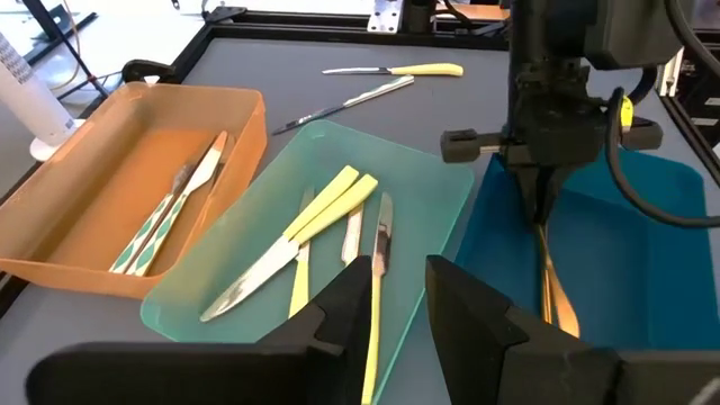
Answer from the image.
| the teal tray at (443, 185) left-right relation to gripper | right |
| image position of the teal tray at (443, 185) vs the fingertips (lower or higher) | higher |
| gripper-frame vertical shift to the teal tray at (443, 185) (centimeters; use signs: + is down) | 6.3 |
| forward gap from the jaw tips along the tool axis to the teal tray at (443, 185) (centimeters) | 30.0 |
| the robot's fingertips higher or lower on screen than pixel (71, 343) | higher |
